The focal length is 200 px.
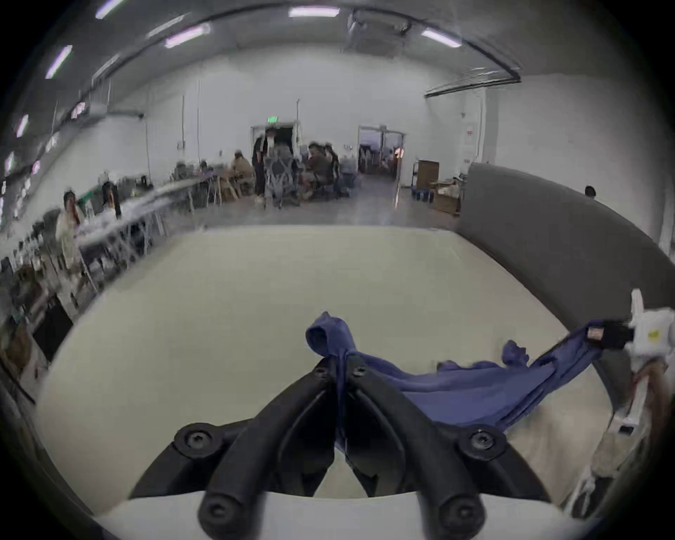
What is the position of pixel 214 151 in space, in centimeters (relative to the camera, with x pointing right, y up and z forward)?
(-411.0, 399.2, 509.2)

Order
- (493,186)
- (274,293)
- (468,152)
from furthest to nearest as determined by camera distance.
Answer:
1. (468,152)
2. (493,186)
3. (274,293)

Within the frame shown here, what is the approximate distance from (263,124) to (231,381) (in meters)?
7.106

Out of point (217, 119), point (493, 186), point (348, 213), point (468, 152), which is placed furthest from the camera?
point (468, 152)

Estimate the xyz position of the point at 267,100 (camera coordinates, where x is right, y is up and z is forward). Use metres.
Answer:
(-2.239, 5.404, 4.570)

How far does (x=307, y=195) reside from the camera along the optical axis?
3949mm

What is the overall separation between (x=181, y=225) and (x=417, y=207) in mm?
4960

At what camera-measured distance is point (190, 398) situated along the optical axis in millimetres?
280

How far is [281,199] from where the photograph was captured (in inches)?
139.10

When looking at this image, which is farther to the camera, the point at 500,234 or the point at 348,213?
the point at 348,213

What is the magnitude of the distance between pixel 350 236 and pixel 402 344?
27.35 inches

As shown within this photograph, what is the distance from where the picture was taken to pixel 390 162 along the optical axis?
633.9cm

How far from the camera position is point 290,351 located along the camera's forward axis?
0.426 meters

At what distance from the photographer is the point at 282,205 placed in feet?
12.028

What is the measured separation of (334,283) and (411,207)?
417.9cm

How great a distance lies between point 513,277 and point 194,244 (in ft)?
5.473

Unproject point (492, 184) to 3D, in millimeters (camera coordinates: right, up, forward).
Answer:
(881, 491, 852)

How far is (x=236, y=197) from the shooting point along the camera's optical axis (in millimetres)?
4066

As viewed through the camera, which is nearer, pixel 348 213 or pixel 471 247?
pixel 471 247

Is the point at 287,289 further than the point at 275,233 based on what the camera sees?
No

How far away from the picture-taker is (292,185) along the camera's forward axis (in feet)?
10.945

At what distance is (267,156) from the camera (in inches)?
115.46

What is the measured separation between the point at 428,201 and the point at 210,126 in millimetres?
7342
